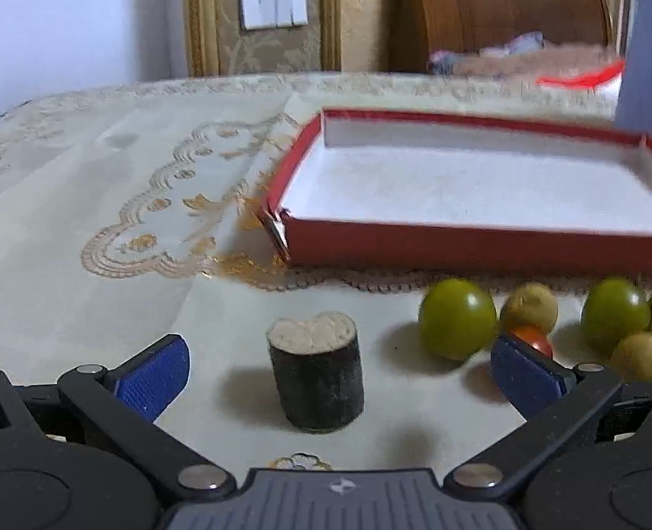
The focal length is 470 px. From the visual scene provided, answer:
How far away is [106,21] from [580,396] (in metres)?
1.00

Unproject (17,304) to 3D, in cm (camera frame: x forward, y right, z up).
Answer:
(22.5, -17.5, -2.6)

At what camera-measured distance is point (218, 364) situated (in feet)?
0.64

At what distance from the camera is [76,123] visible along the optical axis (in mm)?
509

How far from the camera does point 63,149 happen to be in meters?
0.43

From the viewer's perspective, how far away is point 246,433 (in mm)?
167

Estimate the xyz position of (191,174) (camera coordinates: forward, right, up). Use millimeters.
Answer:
(365, -109, 72)

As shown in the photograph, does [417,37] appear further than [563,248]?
Yes

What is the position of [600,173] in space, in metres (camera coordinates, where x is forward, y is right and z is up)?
(0.356, 0.240, 0.076)

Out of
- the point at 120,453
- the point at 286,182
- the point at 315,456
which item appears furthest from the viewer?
the point at 286,182

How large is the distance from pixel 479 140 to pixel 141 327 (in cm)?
31.1

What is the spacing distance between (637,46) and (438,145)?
302mm

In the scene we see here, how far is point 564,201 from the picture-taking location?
1.025 ft

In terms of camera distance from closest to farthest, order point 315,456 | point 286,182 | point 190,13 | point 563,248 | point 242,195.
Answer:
point 315,456 < point 563,248 < point 286,182 < point 242,195 < point 190,13

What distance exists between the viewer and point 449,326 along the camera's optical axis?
186 mm

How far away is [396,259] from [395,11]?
121.7 cm

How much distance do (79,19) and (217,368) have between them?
0.88m

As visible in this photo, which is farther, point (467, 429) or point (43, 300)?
point (43, 300)

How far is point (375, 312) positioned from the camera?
0.23 metres

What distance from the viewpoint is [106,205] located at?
0.32m

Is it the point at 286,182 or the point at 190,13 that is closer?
the point at 286,182

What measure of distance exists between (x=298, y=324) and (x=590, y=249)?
0.532ft

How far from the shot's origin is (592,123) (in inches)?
19.48
